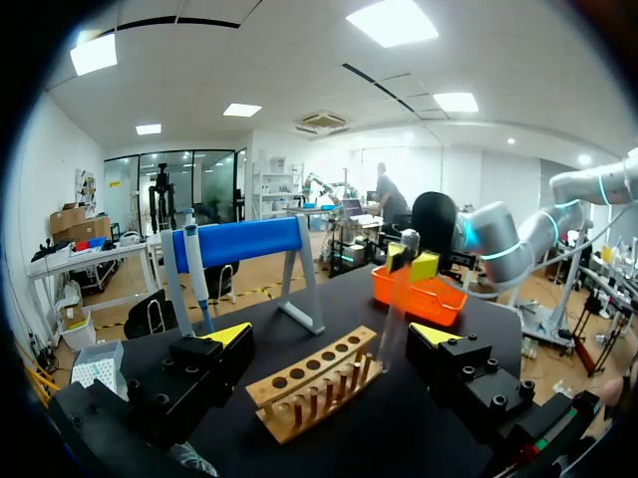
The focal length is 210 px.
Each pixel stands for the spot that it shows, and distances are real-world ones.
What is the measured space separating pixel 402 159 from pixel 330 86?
3509 millimetres

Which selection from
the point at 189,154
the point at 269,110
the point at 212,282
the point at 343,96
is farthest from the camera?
the point at 189,154

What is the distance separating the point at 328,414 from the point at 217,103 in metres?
3.914

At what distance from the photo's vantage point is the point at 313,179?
288.0 cm

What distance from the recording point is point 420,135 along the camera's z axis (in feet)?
12.782

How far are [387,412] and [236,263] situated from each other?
1.313 metres

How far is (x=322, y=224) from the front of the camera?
5.531 m

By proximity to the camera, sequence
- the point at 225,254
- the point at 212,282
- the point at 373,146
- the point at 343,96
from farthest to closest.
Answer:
the point at 373,146 → the point at 343,96 → the point at 212,282 → the point at 225,254

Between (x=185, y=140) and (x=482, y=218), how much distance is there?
617.2 centimetres

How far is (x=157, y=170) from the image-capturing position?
3831 millimetres

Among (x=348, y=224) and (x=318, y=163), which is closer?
(x=348, y=224)

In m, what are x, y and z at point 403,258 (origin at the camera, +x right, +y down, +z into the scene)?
(0.077, 0.009, 0.214)

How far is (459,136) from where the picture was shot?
3378 mm

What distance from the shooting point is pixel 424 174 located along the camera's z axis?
15.839 feet

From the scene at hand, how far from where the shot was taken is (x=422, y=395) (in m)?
0.290

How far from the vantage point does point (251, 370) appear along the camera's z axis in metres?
0.343

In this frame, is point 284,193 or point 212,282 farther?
point 284,193

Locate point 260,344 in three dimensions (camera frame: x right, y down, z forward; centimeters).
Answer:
(-15.4, 21.2, 42.5)

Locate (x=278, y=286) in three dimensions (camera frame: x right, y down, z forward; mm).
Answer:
(-591, 427, 2393)

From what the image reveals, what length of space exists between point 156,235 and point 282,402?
1989 millimetres

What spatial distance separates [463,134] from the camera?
125.94 inches

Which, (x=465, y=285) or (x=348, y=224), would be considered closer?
(x=465, y=285)

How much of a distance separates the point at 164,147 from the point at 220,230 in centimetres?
585.8
